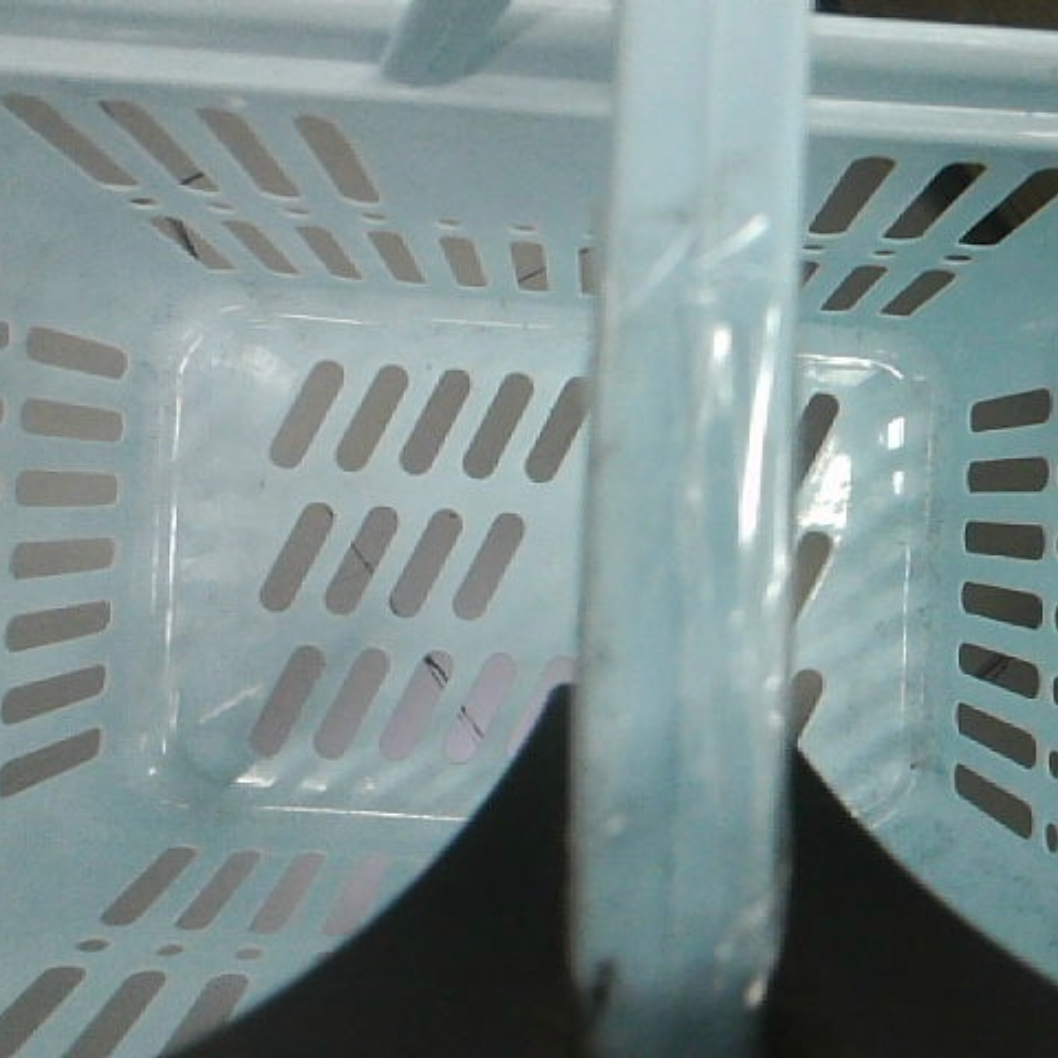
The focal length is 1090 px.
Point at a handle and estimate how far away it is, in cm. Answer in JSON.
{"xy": [682, 717], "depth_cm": 7.6}
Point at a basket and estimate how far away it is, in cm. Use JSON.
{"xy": [289, 336], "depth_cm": 30.9}
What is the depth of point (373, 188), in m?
0.23
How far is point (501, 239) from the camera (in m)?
0.24
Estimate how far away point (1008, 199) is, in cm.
21.3
